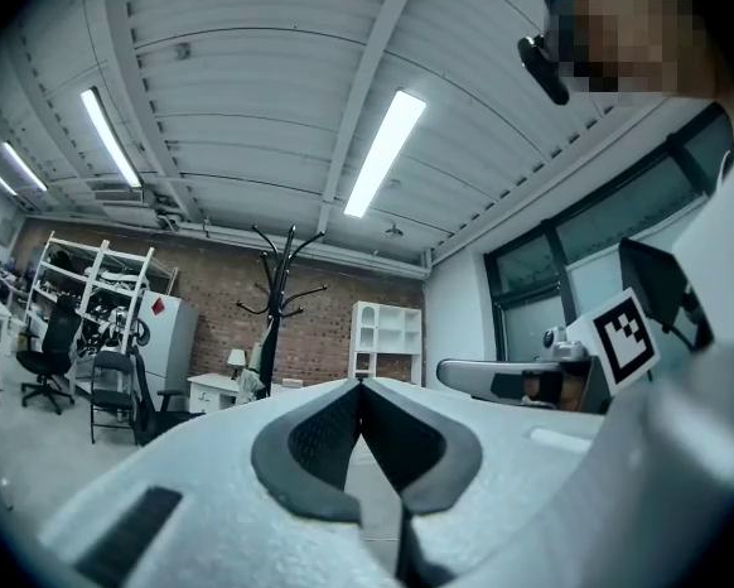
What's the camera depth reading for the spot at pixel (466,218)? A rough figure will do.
Around 2.2 metres
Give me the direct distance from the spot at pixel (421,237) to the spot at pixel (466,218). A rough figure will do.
Around 0.7 metres
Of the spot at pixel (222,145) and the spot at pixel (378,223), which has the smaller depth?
The spot at pixel (222,145)
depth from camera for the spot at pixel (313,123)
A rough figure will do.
Around 1.2 metres
